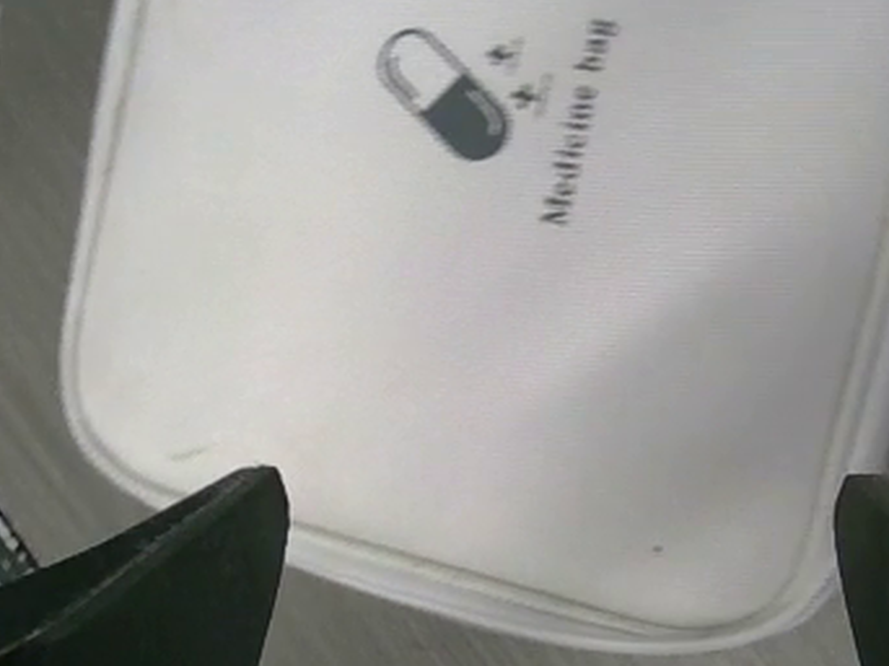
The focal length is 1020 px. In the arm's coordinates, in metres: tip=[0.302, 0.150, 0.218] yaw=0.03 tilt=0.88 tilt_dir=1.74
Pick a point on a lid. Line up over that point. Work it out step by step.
Lid: pixel (548, 76)
Where the gripper would land: (636, 440)
Offset right in the picture: about -0.021 m
Offset up in the picture: about 0.091 m
Picture right, in the arm's axes = (cos(yaw), sin(yaw)) = (cos(0.03), sin(0.03)) = (1.000, 0.030)
Picture up, in the arm's axes = (-sin(yaw), cos(yaw)) = (-0.030, 1.000)
Move = offset right * picture right + offset up * picture up = -0.021 * (1.000, 0.030) + 0.091 * (-0.030, 1.000) = (-0.024, 0.090) m
Target = tip + move = (0.302, 0.150) + (-0.024, 0.090) = (0.278, 0.240) m
Distance to move = sqrt((-0.024)^2 + 0.090^2) = 0.093 m
Lined up before moving (within 0.02 m)? 0.093 >= 0.02, so no
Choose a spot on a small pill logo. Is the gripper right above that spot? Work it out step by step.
Small pill logo: pixel (421, 73)
Where the gripper would land: (636, 440)
Offset right in the picture: about -0.054 m
Offset up in the picture: about 0.093 m
Picture right, in the arm's axes = (cos(yaw), sin(yaw)) = (cos(0.03), sin(0.03)) = (1.000, 0.030)
Picture up, in the arm's axes = (-sin(yaw), cos(yaw)) = (-0.030, 1.000)
Move = offset right * picture right + offset up * picture up = -0.054 * (1.000, 0.030) + 0.093 * (-0.030, 1.000) = (-0.057, 0.091) m
Target = tip + move = (0.302, 0.150) + (-0.057, 0.091) = (0.245, 0.241) m
Distance to move = sqrt((-0.057)^2 + 0.091^2) = 0.107 m
Lined up (within 0.02 m)? 0.107 >= 0.02, so no
